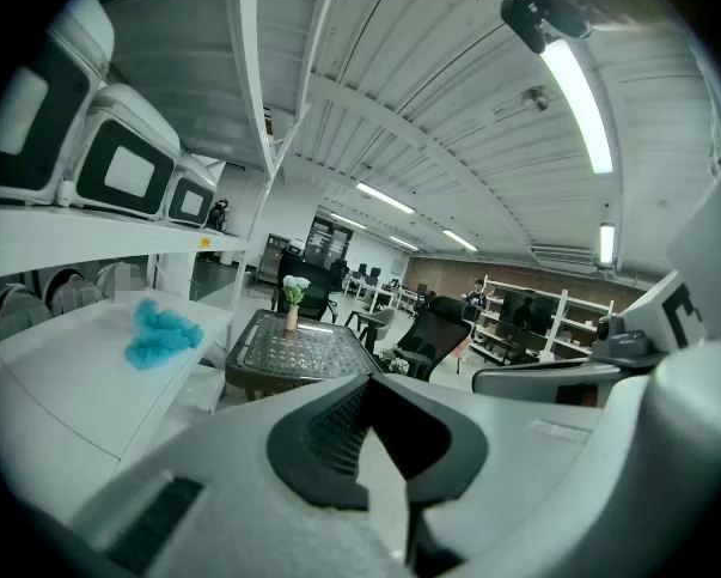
What's the distance from my viewpoint to the flowers at (293, 297)?
Answer:
0.91 m
Can you estimate how far the surface at (378, 242) is from the surface at (414, 329)?
Answer:
4.15 m
I'm checking: the surface at (226, 269) further than 2 m from the camera?
Answer:
Yes
